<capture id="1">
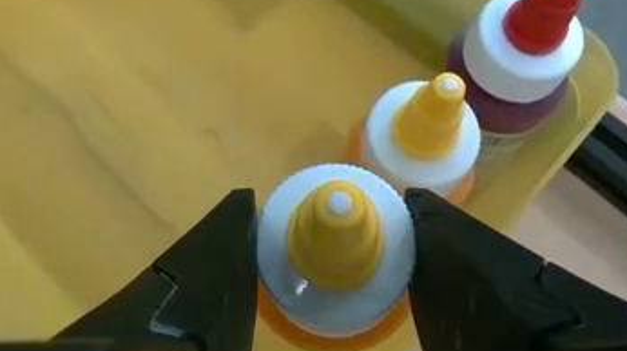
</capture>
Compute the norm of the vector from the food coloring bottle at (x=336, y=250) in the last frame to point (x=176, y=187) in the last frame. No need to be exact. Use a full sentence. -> The Euclidean distance from the food coloring bottle at (x=336, y=250) in the last frame to point (x=176, y=187) in the last frame measures 6 inches.
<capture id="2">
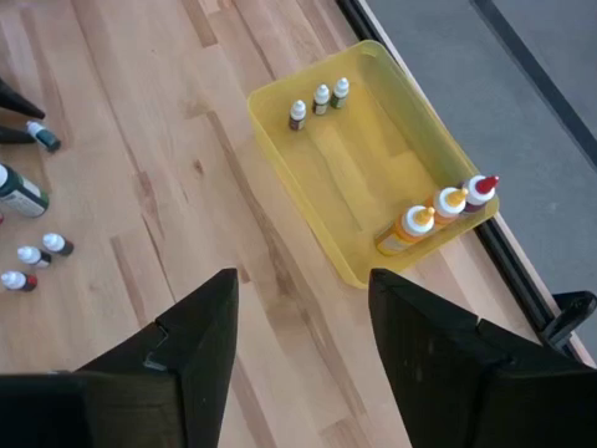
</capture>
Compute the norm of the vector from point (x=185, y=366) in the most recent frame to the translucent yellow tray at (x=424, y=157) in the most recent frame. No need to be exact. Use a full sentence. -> The real-world distance between point (x=185, y=366) in the most recent frame and the translucent yellow tray at (x=424, y=157) in the most recent frame is approximately 20 inches.
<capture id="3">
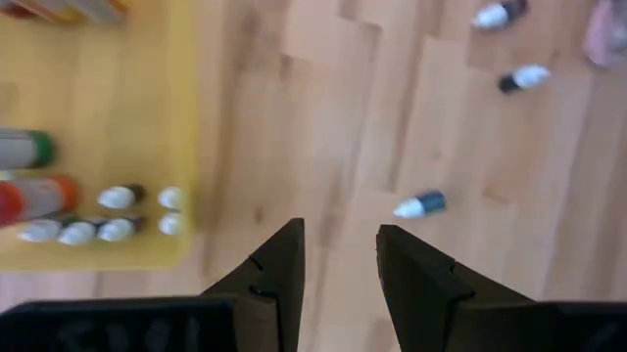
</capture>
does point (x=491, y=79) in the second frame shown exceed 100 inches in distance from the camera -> nope
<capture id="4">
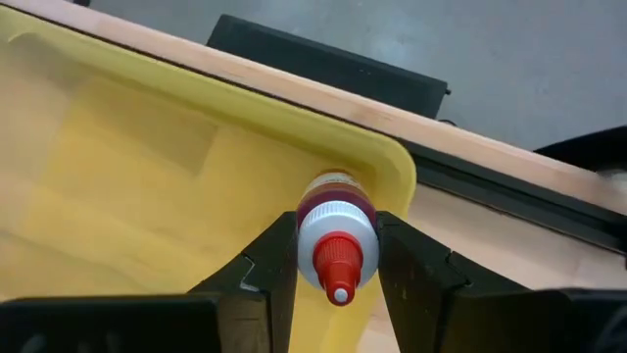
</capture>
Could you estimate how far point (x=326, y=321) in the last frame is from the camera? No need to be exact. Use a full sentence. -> From the lens, point (x=326, y=321) in the last frame is about 8 inches away.
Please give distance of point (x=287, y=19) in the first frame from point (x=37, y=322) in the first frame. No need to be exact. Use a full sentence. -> A string stretched from point (x=287, y=19) in the first frame to point (x=37, y=322) in the first frame would measure 6 inches.
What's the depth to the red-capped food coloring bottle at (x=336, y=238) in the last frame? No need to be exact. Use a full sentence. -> The photo places the red-capped food coloring bottle at (x=336, y=238) in the last frame at a depth of 4 inches.
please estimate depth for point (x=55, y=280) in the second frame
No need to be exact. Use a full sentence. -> The estimated depth of point (x=55, y=280) in the second frame from the camera is 17 inches.
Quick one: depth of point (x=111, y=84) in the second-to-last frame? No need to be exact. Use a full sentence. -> The distance from the camera to point (x=111, y=84) in the second-to-last frame is 11 inches.
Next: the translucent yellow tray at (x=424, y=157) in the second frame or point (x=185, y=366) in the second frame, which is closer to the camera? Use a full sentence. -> From the camera's viewpoint, the closer of the translucent yellow tray at (x=424, y=157) in the second frame and point (x=185, y=366) in the second frame is point (x=185, y=366) in the second frame.
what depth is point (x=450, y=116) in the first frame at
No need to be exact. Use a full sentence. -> In camera coordinates, point (x=450, y=116) in the first frame has a depth of 5 inches.
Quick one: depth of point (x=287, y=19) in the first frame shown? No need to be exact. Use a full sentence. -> Point (x=287, y=19) in the first frame shown lies at roughly 10 inches from the camera.
